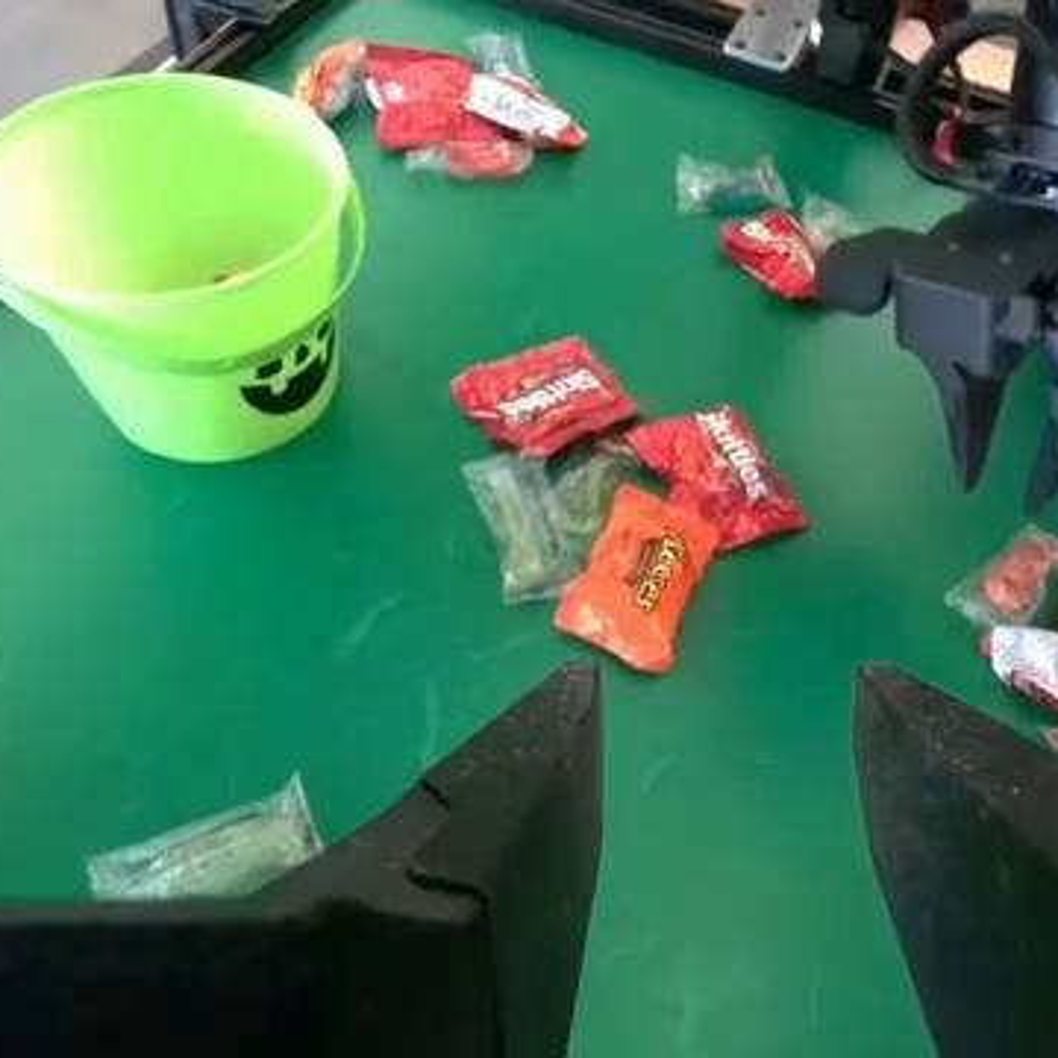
Question: In this image, is the orange candy at (627, 598) narrower than 2 cm? (Y/N)
Answer: N

Question: From where this photo was taken, how far away is the pale greenish crinkly-wrapped sweet at (216, 856)? Round it. Answer in a sentence.
Answer: That's 34 cm.

Question: What's the z-distance of the orange candy at (627, 598) from the camera? Round it. Answer in a sentence.
Answer: I'd say 41 cm.

